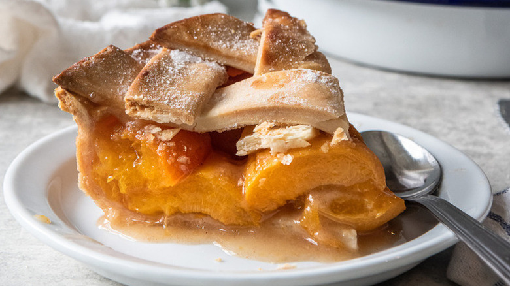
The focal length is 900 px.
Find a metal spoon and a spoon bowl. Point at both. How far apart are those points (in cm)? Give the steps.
Metal spoon: at (424, 181), depth ~ 30.7 cm
Spoon bowl: at (404, 163), depth ~ 31.9 cm
Gap in the image plane ~ 0.8 cm
Depth gap = 31.9 - 30.7 = 1.2 cm
Total distance = sqrt(gap in the image plane**2 + depth gap**2) = sqrt(0.8**2 + 1.2**2) = 1.4 cm
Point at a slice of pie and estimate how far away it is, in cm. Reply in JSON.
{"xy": [223, 132], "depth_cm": 30.3}
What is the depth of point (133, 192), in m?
0.297
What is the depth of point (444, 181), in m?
0.303
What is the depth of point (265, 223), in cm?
29.3
